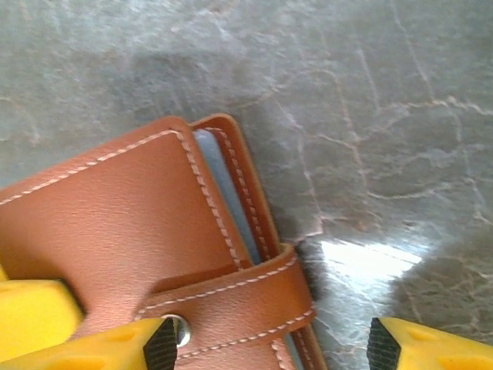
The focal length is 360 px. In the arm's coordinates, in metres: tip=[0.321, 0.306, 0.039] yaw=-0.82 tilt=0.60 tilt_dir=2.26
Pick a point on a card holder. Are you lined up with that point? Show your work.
Card holder: at (128, 220)
Going straight down, the gripper lands at: (271, 333)
Offset right in the image ≈ -0.037 m
Offset up in the image ≈ 0.026 m
Image right, in the arm's axes = (cos(yaw), sin(yaw)) = (cos(-0.82), sin(-0.82)) = (0.682, -0.731)
Image up, in the arm's axes = (-sin(yaw), cos(yaw)) = (0.731, 0.682)
Move = offset right × image right + offset up × image up = -0.037 × (0.682, -0.731) + 0.026 × (0.731, 0.682) = (-0.006, 0.045) m
Goal = tip + move = (0.321, 0.306) + (-0.006, 0.045) = (0.315, 0.351) m
Length of the move = √((-0.006)² + 0.045²) = 0.045 m
Lined up (within 0.02 m)? 0.045 ≥ 0.02, so no
